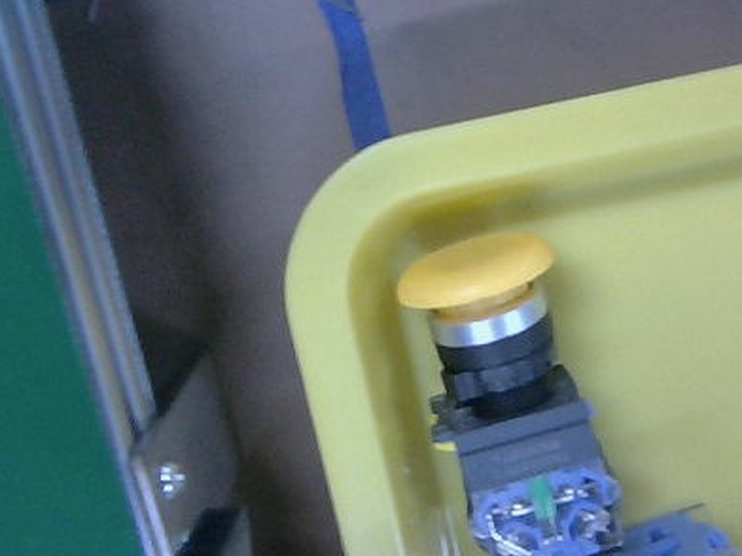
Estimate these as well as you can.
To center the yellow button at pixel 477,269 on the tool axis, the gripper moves 0.5 cm left and 3.7 cm up.
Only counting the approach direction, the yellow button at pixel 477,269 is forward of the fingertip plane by 5.3 cm.
